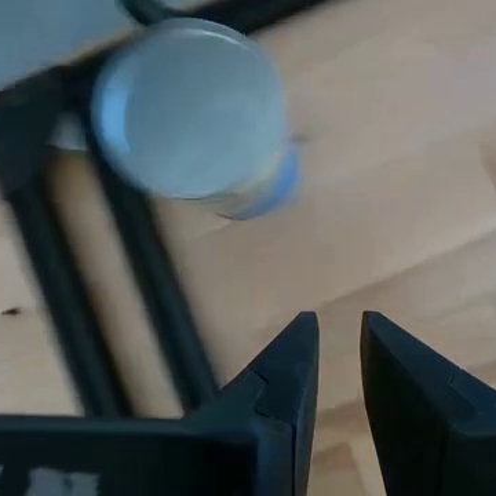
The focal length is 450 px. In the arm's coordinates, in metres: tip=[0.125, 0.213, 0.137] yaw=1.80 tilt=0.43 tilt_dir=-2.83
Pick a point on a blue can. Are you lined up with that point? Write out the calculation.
Blue can: at (194, 117)
Spot straight below the gripper: (323, 306)
Offset right in the image ≈ -0.050 m
Offset up in the image ≈ 0.075 m
Image right, in the arm's axes = (cos(yaw), sin(yaw)) = (cos(1.80), sin(1.80)) = (-0.227, 0.974)
Image up, in the arm's axes = (-sin(yaw), cos(yaw)) = (-0.974, -0.227)
Move = offset right × image right + offset up × image up = -0.050 × (-0.227, 0.974) + 0.075 × (-0.974, -0.227) = (-0.062, -0.066) m
Target = tip + move = (0.125, 0.213) + (-0.062, -0.066) = (0.063, 0.147) m
Length of the move = √((-0.062)² + (-0.066)²) = 0.091 m
Lined up (within 0.02 m)? 0.091 ≥ 0.02, so no
